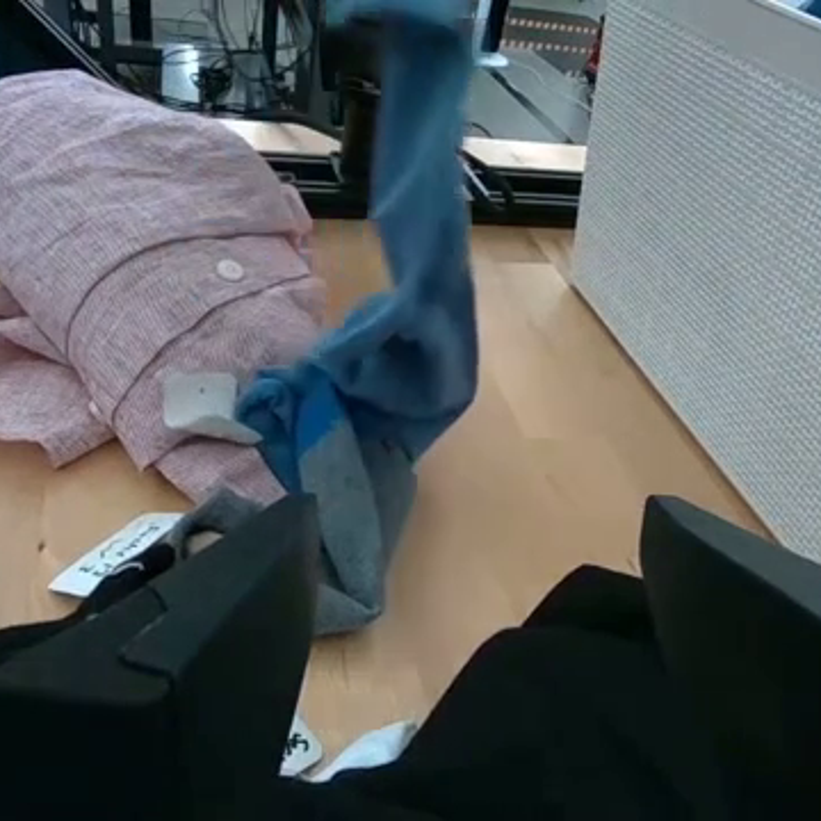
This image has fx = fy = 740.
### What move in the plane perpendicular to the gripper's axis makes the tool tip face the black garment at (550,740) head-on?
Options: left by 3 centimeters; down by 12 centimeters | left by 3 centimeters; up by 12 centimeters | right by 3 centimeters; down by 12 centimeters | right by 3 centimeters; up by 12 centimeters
right by 3 centimeters; down by 12 centimeters

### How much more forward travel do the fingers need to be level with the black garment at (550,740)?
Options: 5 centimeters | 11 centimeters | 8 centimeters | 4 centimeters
8 centimeters

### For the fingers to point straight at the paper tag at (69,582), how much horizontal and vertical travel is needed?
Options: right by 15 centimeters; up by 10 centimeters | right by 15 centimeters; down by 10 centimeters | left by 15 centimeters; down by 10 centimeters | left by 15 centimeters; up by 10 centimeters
left by 15 centimeters; down by 10 centimeters

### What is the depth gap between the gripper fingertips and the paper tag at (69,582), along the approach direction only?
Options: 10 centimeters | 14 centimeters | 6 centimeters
14 centimeters

